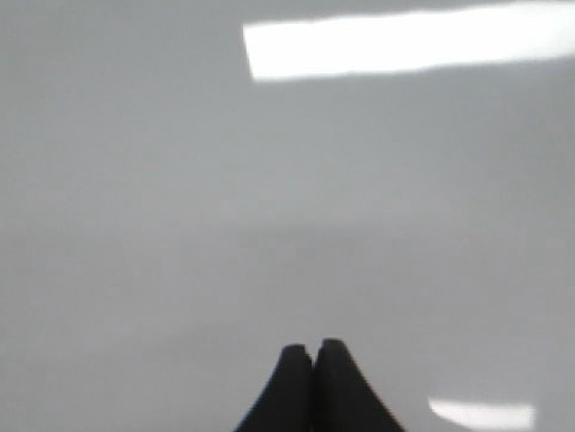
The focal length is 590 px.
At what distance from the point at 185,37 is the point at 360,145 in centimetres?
7.1

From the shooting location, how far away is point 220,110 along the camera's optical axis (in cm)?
20.3

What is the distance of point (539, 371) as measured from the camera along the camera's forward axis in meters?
0.18

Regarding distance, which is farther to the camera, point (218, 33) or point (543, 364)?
point (218, 33)

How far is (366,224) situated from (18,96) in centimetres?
12.8

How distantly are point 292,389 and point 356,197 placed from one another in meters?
0.11

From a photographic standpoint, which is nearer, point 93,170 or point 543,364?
point 543,364

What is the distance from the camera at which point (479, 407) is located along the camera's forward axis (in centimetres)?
17.7

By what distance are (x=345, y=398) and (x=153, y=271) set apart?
0.12 metres

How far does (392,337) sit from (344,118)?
0.07 m

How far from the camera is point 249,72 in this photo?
0.668 ft

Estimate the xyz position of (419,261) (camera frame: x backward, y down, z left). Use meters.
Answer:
(-0.187, 0.015, -0.042)

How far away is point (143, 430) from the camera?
18.6 centimetres

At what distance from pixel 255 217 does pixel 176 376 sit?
0.186 ft

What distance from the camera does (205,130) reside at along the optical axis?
0.20 m

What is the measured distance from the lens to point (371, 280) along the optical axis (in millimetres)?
188

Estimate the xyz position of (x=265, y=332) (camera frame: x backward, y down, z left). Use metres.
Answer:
(-0.189, 0.037, 0.007)

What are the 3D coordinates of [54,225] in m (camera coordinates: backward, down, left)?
(-0.203, 0.003, 0.078)

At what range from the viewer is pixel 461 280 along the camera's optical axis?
7.26 inches

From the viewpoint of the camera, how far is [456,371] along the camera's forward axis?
0.18 meters
